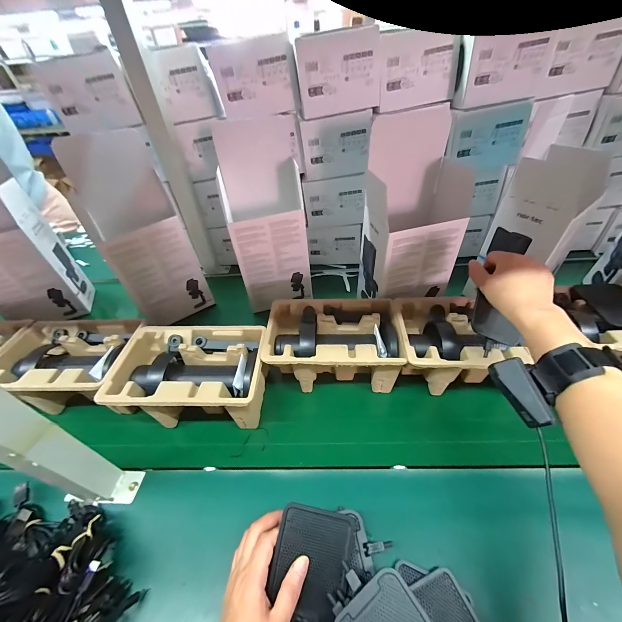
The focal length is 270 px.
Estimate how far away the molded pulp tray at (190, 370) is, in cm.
46.3
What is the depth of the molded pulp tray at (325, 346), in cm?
49.2
